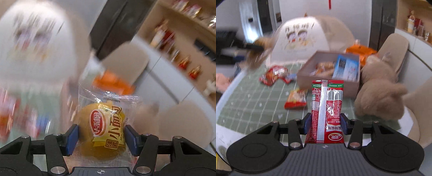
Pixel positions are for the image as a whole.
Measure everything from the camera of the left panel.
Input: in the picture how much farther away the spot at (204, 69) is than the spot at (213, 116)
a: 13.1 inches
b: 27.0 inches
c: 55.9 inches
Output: a: 13.1 inches
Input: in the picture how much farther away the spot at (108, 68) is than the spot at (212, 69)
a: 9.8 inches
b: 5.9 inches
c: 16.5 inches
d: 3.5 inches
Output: c: 16.5 inches
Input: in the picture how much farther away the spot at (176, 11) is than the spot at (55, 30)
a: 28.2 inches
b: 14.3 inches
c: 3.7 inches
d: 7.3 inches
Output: a: 28.2 inches
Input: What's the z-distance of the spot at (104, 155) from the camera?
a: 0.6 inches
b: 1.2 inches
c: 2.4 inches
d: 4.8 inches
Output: d: 4.8 inches
